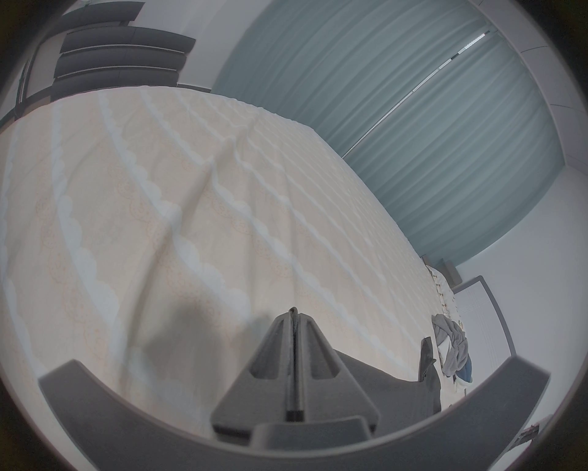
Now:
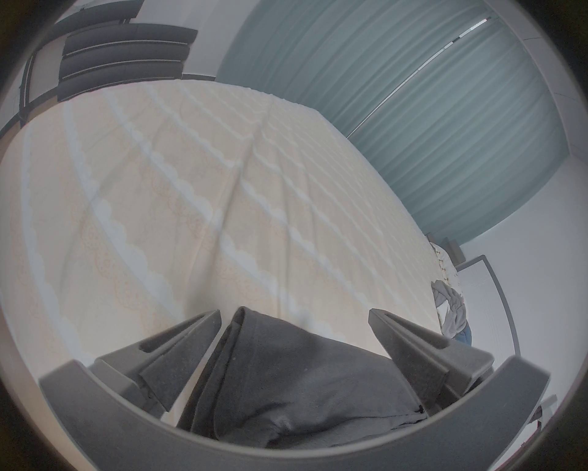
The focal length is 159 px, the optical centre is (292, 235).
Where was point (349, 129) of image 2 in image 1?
[345, 148]
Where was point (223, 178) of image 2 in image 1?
[147, 238]
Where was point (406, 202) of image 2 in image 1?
[403, 223]
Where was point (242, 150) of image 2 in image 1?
[195, 182]
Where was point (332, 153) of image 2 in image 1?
[327, 177]
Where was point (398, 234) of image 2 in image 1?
[401, 269]
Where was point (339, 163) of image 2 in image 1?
[335, 189]
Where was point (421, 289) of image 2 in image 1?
[425, 332]
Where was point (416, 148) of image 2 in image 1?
[413, 167]
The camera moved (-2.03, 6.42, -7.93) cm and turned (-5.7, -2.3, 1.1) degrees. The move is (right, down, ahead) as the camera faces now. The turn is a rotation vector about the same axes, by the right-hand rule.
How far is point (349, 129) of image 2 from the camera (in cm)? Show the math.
Match in image 1: (345, 148)
Lens distortion: too large to triangulate
Estimated depth ≈ 116.1 cm
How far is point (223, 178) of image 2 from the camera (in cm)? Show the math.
Match in image 1: (147, 238)
Lens distortion: too large to triangulate
Estimated depth ≈ 17.6 cm
